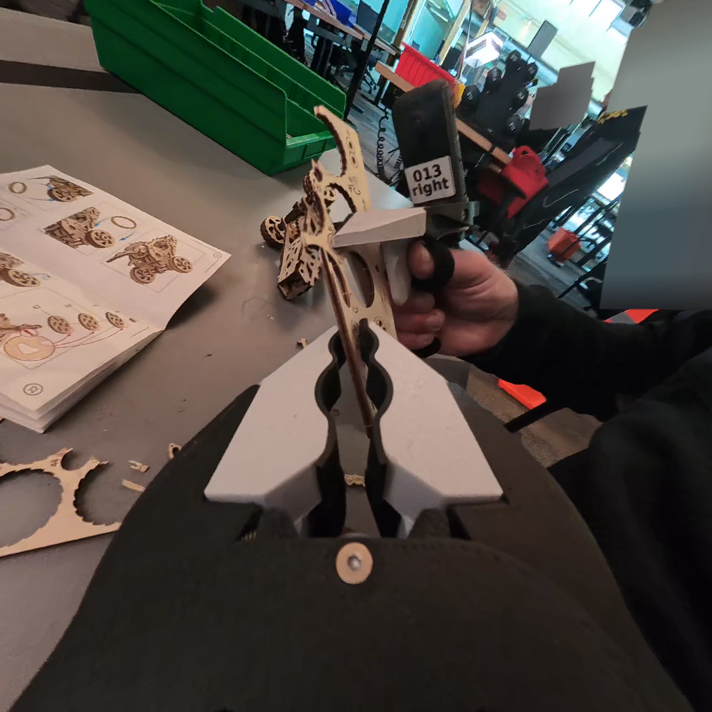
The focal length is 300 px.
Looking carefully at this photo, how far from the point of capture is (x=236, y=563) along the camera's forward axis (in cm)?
4.9

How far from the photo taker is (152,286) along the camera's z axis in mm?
218

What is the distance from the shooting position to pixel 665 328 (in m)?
0.311

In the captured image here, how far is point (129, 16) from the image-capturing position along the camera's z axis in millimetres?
351

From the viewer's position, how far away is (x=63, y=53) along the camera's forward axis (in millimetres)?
387

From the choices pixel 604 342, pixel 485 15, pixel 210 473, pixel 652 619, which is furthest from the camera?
pixel 485 15

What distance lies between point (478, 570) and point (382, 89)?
6.282m

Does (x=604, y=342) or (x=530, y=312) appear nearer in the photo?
(x=530, y=312)

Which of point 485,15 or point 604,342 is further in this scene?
point 485,15

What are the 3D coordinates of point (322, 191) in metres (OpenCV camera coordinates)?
(-0.016, -0.079, 0.143)

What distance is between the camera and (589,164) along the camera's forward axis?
1.614m

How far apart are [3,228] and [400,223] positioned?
0.860 ft

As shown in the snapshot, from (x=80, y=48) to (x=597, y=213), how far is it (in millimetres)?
5556

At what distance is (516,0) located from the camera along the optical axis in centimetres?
438.9

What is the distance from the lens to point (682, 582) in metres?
0.124

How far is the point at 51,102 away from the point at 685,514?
61.0 cm

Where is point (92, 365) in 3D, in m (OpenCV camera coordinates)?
(-0.149, 0.005, 0.169)

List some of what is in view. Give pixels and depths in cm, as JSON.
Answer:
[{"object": "tabletop", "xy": [161, 127], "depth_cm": 38.1}]
